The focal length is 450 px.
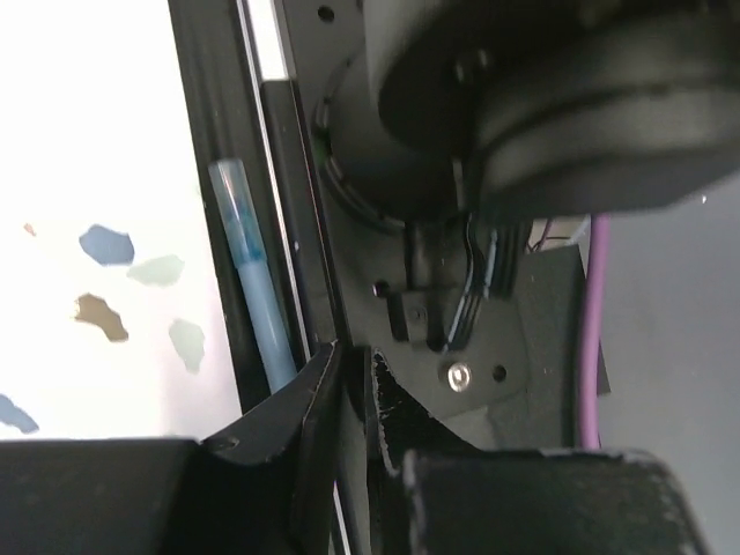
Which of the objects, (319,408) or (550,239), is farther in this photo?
(550,239)

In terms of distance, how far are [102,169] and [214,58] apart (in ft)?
0.186

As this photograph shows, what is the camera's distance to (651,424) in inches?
8.07

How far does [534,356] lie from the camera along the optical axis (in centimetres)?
18.3

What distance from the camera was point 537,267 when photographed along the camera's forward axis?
188 millimetres

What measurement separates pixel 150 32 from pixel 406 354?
0.459 ft

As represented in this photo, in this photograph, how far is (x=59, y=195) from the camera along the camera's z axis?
0.447ft

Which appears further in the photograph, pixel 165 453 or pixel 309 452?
pixel 309 452

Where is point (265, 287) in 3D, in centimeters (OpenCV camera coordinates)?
(-4.0, 0.2, 16.0)

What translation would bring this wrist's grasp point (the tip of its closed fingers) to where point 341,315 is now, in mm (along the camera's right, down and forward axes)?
(-4, -13, 7)

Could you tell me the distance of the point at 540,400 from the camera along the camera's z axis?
0.182 meters

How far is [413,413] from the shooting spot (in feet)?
0.293

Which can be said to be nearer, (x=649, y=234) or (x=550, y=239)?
(x=550, y=239)

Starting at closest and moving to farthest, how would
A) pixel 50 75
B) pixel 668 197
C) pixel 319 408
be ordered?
pixel 668 197 → pixel 319 408 → pixel 50 75

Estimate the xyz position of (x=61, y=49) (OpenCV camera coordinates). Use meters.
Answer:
(-0.100, -0.073, 0.141)

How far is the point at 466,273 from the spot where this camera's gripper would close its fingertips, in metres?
0.050

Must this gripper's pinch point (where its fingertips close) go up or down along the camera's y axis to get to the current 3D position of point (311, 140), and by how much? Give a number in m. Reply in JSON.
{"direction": "up", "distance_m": 0.073}

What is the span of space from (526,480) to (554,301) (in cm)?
17.0

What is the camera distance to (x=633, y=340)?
20.6 cm

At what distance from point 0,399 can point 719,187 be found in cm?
32.2

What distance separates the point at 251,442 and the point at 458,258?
0.355 feet

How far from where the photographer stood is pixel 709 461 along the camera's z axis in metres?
0.215

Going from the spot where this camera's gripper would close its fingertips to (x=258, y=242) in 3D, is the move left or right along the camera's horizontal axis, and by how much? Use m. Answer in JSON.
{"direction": "left", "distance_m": 0.035}

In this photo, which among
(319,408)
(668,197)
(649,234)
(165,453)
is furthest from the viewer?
(649,234)

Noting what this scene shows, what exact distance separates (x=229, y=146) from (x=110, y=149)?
0.038 metres

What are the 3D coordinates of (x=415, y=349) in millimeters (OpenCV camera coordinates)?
(13, 24, 159)

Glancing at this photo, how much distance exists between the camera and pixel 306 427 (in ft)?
0.267
